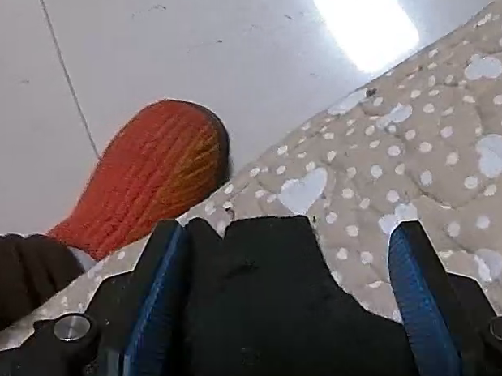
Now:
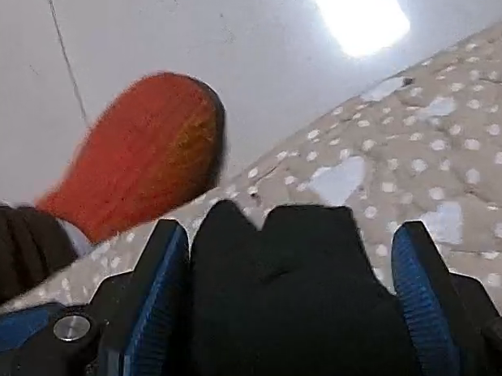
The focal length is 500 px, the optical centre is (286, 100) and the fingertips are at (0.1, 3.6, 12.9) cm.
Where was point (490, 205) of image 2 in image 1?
[443, 205]
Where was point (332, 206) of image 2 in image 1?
[295, 215]
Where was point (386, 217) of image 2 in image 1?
[345, 222]
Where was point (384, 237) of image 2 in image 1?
[346, 241]
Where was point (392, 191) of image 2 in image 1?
[352, 197]
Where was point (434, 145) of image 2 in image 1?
[390, 151]
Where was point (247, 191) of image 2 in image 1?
[223, 206]
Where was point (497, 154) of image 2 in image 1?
[449, 155]
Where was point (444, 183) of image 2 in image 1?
[399, 186]
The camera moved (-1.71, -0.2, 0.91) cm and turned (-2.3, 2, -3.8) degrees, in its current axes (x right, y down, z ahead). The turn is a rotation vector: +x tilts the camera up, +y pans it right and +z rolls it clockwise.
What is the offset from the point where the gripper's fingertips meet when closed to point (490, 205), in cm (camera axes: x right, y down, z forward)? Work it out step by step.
Match in image 1: (443, 205)
Lens distortion: too large to triangulate
Depth ≈ 11.8 cm
Right of the camera ≈ 5.2 cm
Down from the camera ≈ 2.7 cm
Offset = (right, down, depth) - fingertips = (5.2, 2.7, 11.8) - (0.1, 3.6, 12.9) = (5.1, -0.9, -1.1) cm
Between the fingers? no
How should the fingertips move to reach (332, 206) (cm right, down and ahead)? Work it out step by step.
Match in image 1: (295, 215)
Lens distortion: small
With the camera's turn undone = (295, 215) rotated by (2.3, -2, 3.8) degrees = (271, 194)
Parallax in x = 271 - 332 = -61 px
Pixels from centre = 271 - 286 = -15 px
Depth = (focal length · move right - pixels from centre · move ahead) / parallax = (500 · (-1.71) - (-15) · 0.91) / (-61) = (-855 - (-13.65)) / (-61) = -841.35 / (-61) = 13.8 cm
Right of the camera = (x - centre x) · depth / focal length = (332 - 286) · 13.8 / 500 = 1.3 cm
Down from the camera = (y - centre y) · depth / focal length = (206 - 100) · 13.8 / 500 = 2.9 cm
Offset = (right, down, depth) - fingertips = (1.3, 2.9, 13.8) - (0.1, 3.6, 12.9) = (1.2, -0.7, 0.9) cm
Between the fingers? maybe
